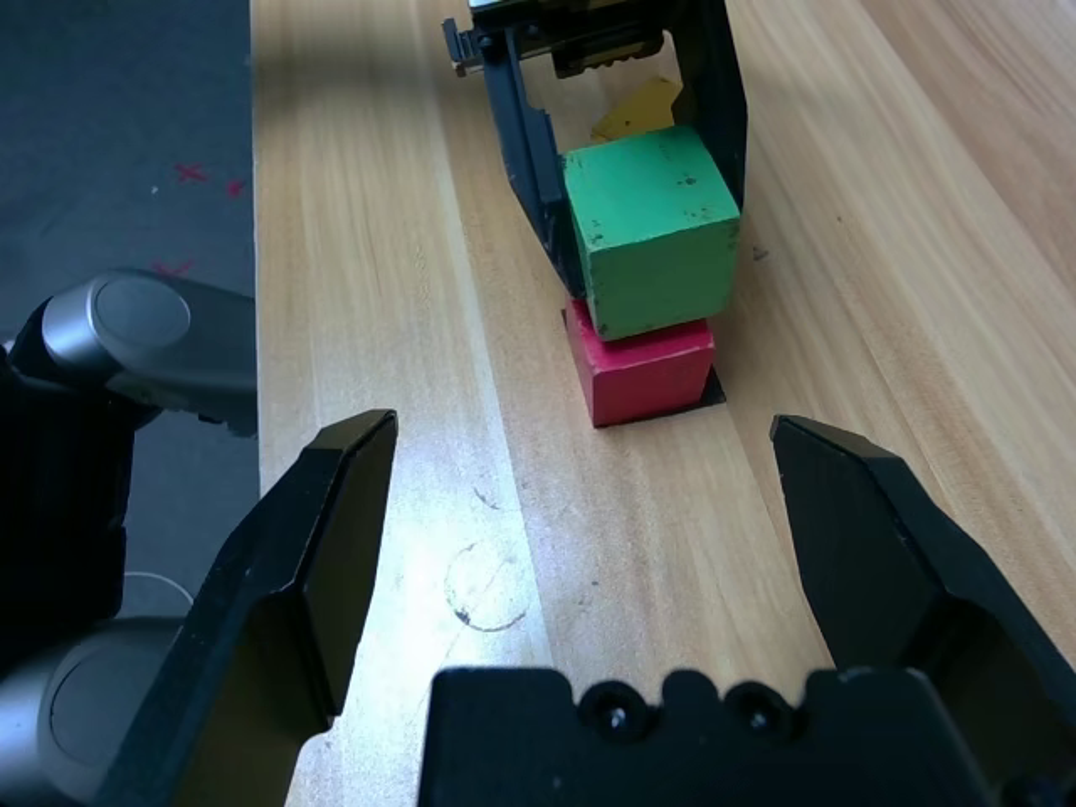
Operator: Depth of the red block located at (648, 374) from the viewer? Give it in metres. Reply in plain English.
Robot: The camera sees the red block located at (648, 374) at a depth of 0.213 m.
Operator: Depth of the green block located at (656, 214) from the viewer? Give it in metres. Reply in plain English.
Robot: The camera sees the green block located at (656, 214) at a depth of 0.179 m.
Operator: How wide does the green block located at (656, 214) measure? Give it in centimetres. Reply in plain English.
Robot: A gripper closing on the green block located at (656, 214) needs an opening of about 4.3 cm.
